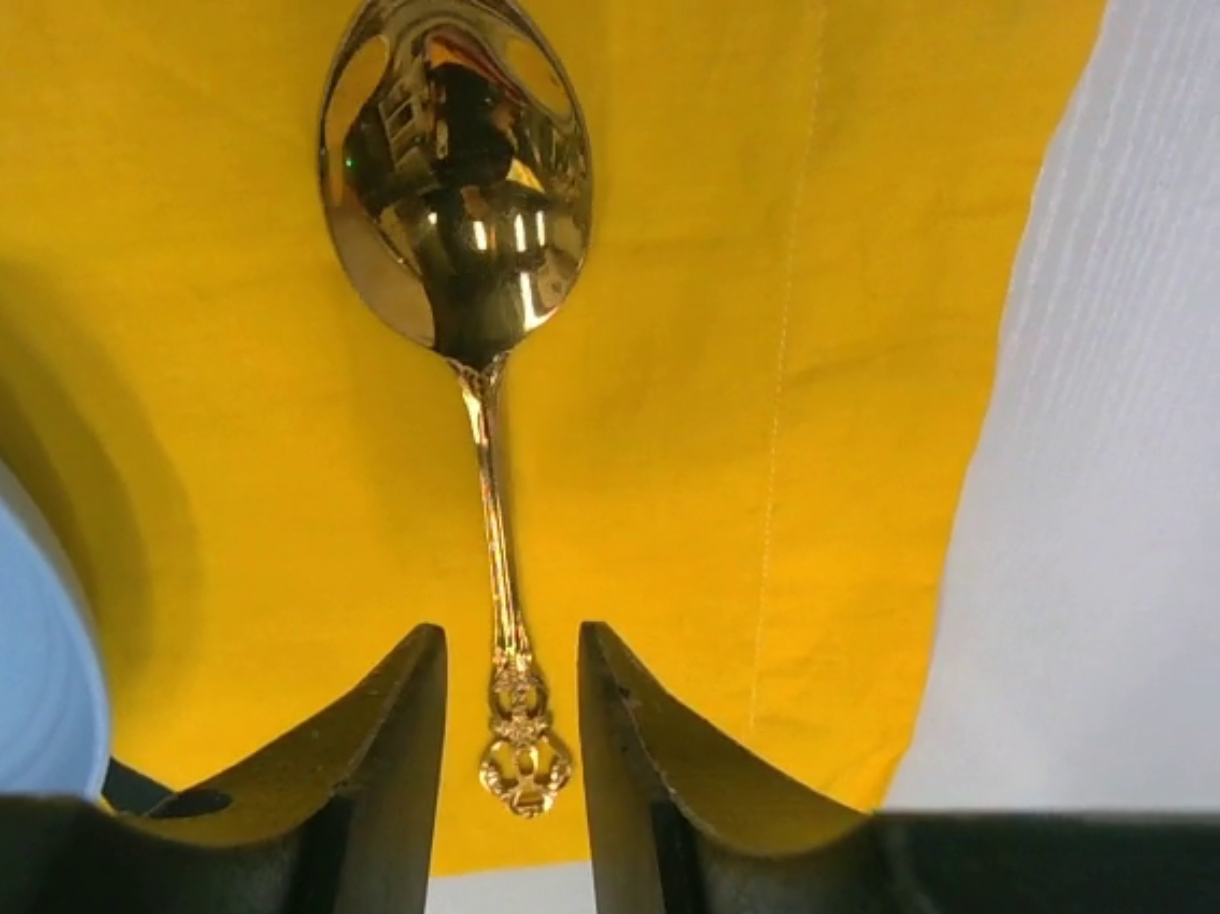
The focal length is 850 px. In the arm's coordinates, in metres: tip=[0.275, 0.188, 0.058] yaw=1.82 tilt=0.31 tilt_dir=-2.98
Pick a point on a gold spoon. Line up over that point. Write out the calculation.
Gold spoon: pixel (457, 203)
Where the gripper would land: (507, 521)
Error right in the picture ≈ -0.007 m
Error up in the picture ≈ 0.070 m
Picture right, in the arm's axes = (cos(yaw), sin(yaw)) = (cos(1.82), sin(1.82)) = (-0.247, 0.969)
Picture up, in the arm's axes = (-sin(yaw), cos(yaw)) = (-0.969, -0.247)
Move = error right * picture right + error up * picture up = -0.007 * (-0.247, 0.969) + 0.070 * (-0.969, -0.247) = (-0.066, -0.024) m
Goal = tip + move = (0.275, 0.188) + (-0.066, -0.024) = (0.209, 0.164) m
Distance to move = sqrt((-0.066)^2 + (-0.024)^2) = 0.070 m
Lined up before moving (within 0.02 m)? 0.070 >= 0.02, so no
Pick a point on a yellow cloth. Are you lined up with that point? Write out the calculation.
Yellow cloth: pixel (84, 235)
Where the gripper would land: (507, 521)
Error right in the picture ≈ -0.072 m
Error up in the picture ≈ 0.061 m
Picture right, in the arm's axes = (cos(yaw), sin(yaw)) = (cos(1.82), sin(1.82)) = (-0.247, 0.969)
Picture up, in the arm's axes = (-sin(yaw), cos(yaw)) = (-0.969, -0.247)
Move = error right * picture right + error up * picture up = -0.072 * (-0.247, 0.969) + 0.061 * (-0.969, -0.247) = (-0.041, -0.085) m
Goal = tip + move = (0.275, 0.188) + (-0.041, -0.085) = (0.234, 0.103) m
Distance to move = sqrt((-0.041)^2 + (-0.085)^2) = 0.094 m
Lined up (within 0.02 m)? 0.094 >= 0.02, so no
